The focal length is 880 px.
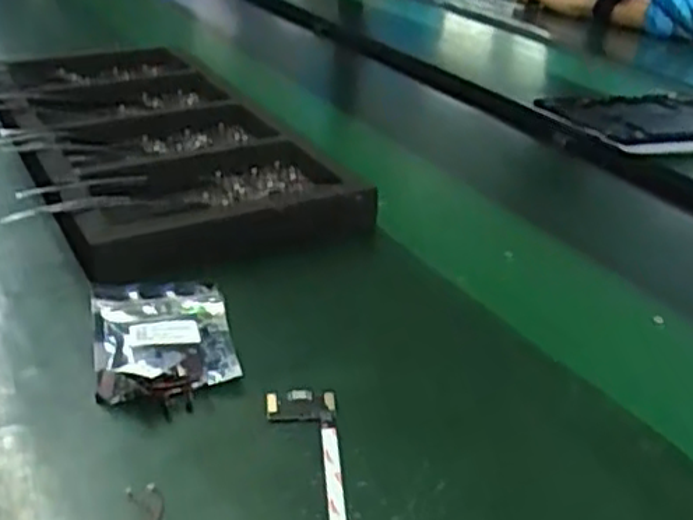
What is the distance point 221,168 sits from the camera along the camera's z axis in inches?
29.27

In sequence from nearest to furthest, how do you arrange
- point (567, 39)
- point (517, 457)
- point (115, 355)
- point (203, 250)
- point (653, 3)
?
1. point (517, 457)
2. point (115, 355)
3. point (203, 250)
4. point (653, 3)
5. point (567, 39)

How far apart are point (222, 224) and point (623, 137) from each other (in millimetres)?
558

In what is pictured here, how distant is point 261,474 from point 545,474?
140mm

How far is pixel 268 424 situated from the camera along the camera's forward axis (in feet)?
1.539

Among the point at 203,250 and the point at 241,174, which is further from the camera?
the point at 241,174

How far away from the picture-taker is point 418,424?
475 mm

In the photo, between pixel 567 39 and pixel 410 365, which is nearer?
pixel 410 365

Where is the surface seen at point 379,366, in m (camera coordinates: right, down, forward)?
(0.019, 0.063, 0.517)

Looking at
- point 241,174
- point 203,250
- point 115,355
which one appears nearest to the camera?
point 115,355

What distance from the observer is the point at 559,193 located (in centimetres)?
101.4

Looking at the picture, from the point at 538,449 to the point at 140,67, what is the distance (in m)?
0.736

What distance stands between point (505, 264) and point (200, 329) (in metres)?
0.262

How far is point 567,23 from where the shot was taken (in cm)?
195.2

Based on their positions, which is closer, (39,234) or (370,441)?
(370,441)

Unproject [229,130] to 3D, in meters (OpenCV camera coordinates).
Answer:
(-0.117, -0.130, 0.879)

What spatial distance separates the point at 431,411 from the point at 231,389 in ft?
0.366

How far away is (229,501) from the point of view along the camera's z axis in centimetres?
41.6

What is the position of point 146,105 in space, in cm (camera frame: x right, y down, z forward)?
(-20.9, -16.1, 91.3)

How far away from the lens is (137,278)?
60.2cm

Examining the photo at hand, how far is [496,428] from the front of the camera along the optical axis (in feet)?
1.529

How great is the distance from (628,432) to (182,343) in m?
0.254

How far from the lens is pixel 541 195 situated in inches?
41.41
